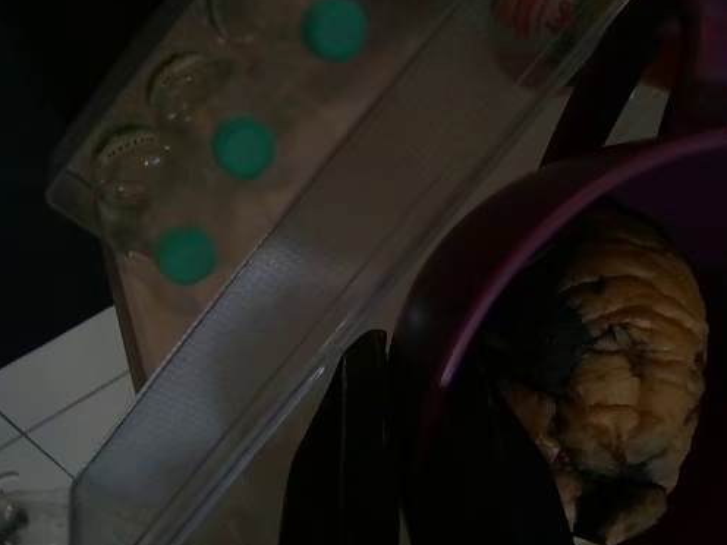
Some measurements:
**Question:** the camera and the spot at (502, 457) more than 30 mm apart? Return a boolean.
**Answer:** true

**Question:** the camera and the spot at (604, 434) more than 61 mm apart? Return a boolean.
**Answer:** true

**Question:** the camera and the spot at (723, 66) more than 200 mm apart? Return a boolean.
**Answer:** false

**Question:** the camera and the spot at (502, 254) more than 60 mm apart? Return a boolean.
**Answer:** true

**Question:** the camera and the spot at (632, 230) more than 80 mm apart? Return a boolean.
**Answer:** true

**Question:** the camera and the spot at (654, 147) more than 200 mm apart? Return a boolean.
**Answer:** false

